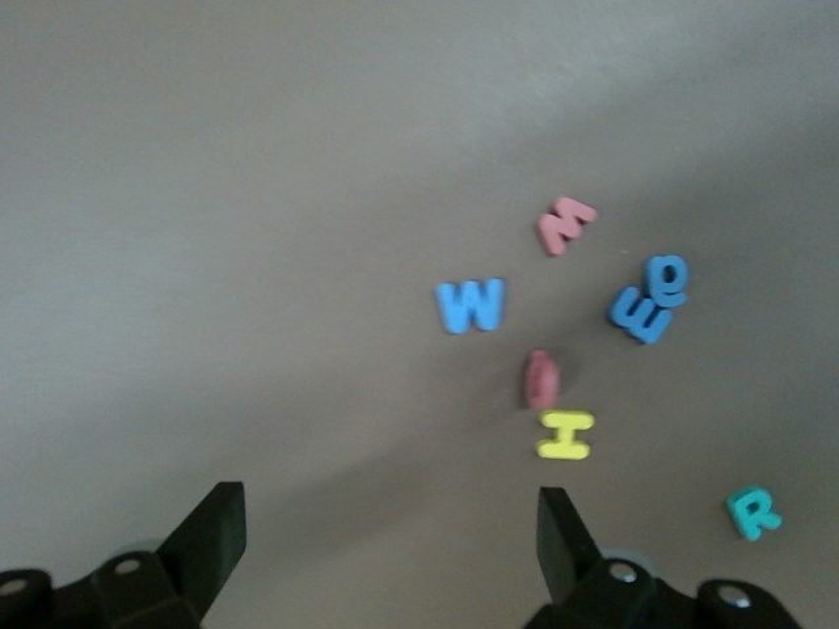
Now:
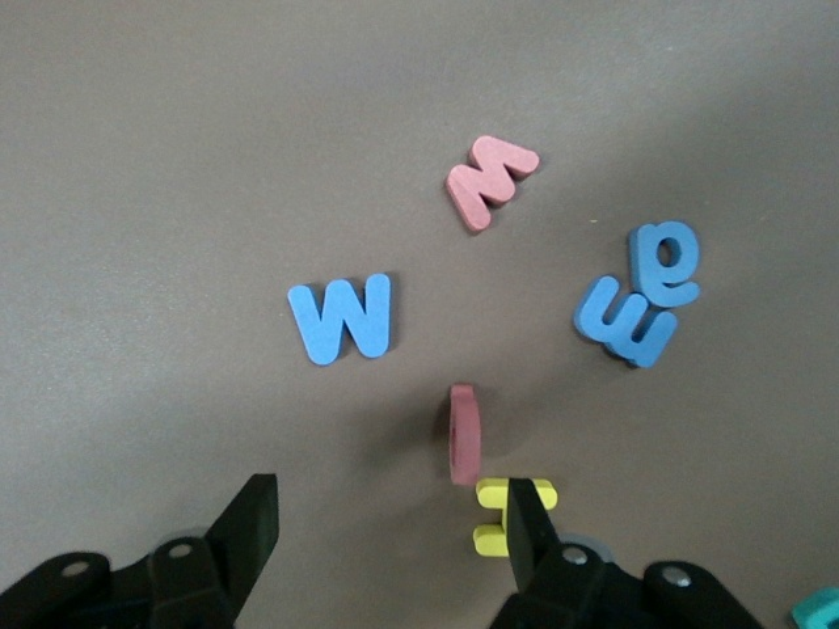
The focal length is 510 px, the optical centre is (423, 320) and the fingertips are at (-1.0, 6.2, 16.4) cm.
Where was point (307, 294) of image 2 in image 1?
[448, 288]
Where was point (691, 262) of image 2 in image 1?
[682, 280]
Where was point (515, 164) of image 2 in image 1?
[582, 215]
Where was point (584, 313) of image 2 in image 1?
[615, 308]
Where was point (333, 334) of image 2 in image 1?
[462, 315]
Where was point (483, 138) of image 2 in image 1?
[564, 198]
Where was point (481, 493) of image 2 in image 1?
[544, 418]
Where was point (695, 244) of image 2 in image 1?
[685, 269]
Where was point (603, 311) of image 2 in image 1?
[627, 307]
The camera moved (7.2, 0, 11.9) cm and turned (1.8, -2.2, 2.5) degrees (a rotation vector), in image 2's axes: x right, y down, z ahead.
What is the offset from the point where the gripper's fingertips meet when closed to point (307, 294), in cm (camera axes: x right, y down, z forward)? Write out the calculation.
Same point in image 1: (448, 288)
Lens distortion: small
Without the rotation = (448, 288) rotated by (-1.8, 2.2, -2.5) degrees = (467, 303)
Shift in x = 467 − 307 = 160 px
Pixels from centre = 467 − 423 = 44 px
Depth = (focal length × move right − pixels from centre × move ahead) / shift = (510 × 7.2 − 44 × 11.9) / 160 = (3672 − 523.6) / 160 = 3148.4 / 160 = 19.7 cm
Right of the camera = (x − centre x) × depth / focal length = (307 − 423) × 19.7 / 510 = -4.5 cm
Down from the camera = (y − centre y) × depth / focal length = (294 − 320) × 19.7 / 510 = -1.0 cm
From the fingertips = (right, down, depth) − fingertips = (-4.5, -1.0, 19.7) − (-1.0, 6.2, 16.4) = (-3.5, -7.2, 3.3) cm
Between the fingers? no
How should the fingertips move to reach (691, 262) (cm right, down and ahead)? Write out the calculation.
Same point in image 1: (682, 280)
Lens distortion: small
Without the rotation = (682, 280) rotated by (-1.8, 2.2, -2.5) degrees = (705, 284)
Shift in y = 284 − 262 = 22 px
Pixels from centre = 284 − 320 = -36 px
Depth = (focal length × move down − pixels from centre × move ahead) / shift = (510 × 0 − (-36) × 11.9) / 22 = (0 − (-428.4)) / 22 = 428.4 / 22 = 19.5 cm
Right of the camera = (x − centre x) × depth / focal length = (691 − 423) × 19.5 / 510 = 10.2 cm
Down from the camera = (y − centre y) × depth / focal length = (262 − 320) × 19.5 / 510 = -2.2 cm
From the fingertips = (right, down, depth) − fingertips = (10.2, -2.2, 19.5) − (-1.0, 6.2, 16.4) = (11.2, -8.4, 3.1) cm
Between the fingers? no
